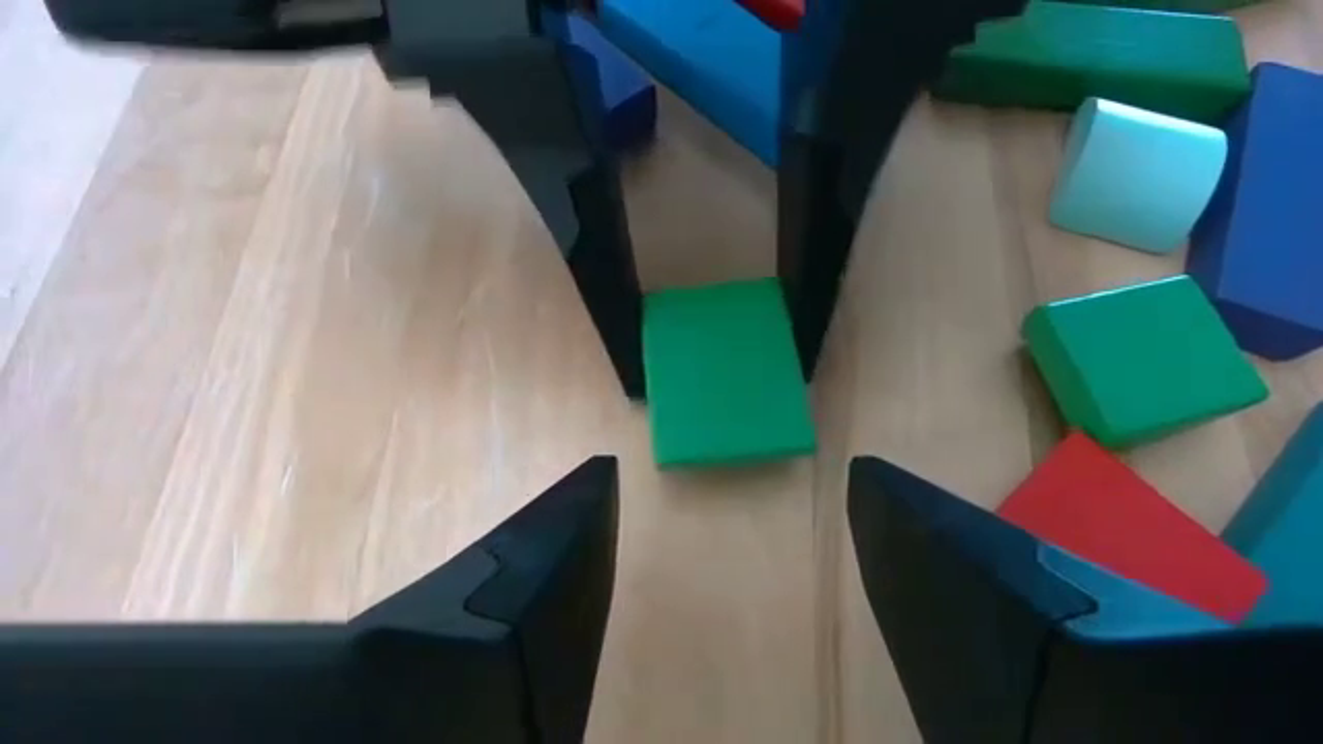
Find the true width of the green block located at (728,391).
(a) 11 mm (b) 30 mm (c) 6 mm (d) 18 mm
b
What's the as-the-crow-flies distance from the green block located at (728,391) to the red block located at (1086,505)?
(a) 128 mm (b) 68 mm
b
How much distance separates the camera from the green block located at (728,391)?
(a) 130 mm (b) 246 mm
a
